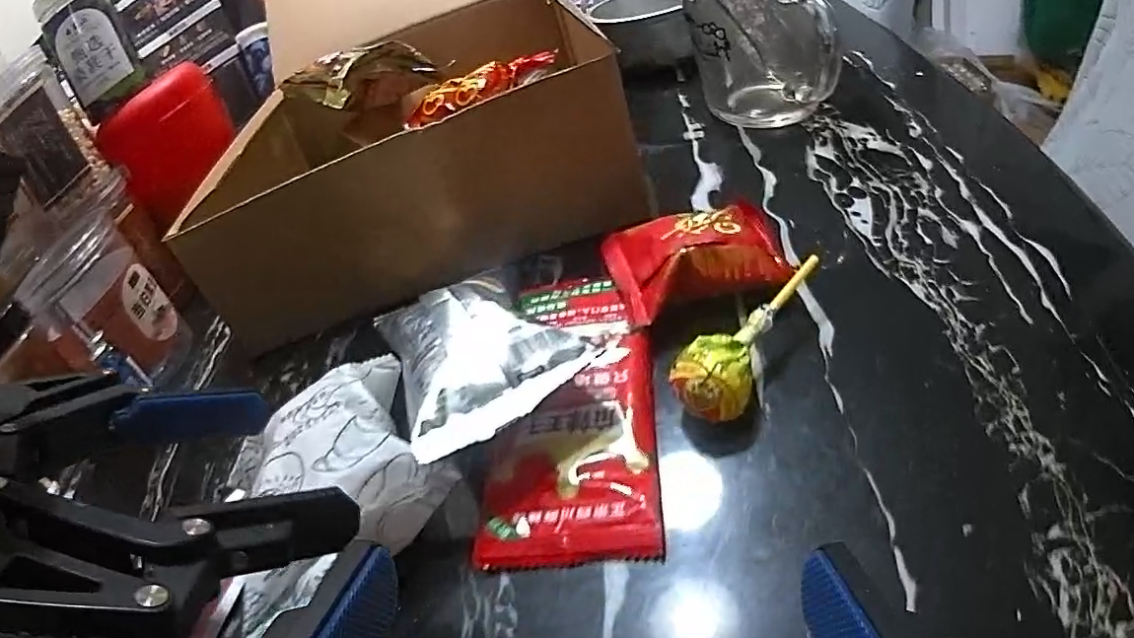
> Suppose the image is mirrored top-to-bottom; is the puffy red wrapper at (690, 261) then positioned lower in it than the flat red sachet at (582, 457)?
yes
> A horizontal line sweeps down the photo from the top edge. Which of the lollipop at (716, 378) or the puffy red wrapper at (690, 261) does it touch first?
the puffy red wrapper
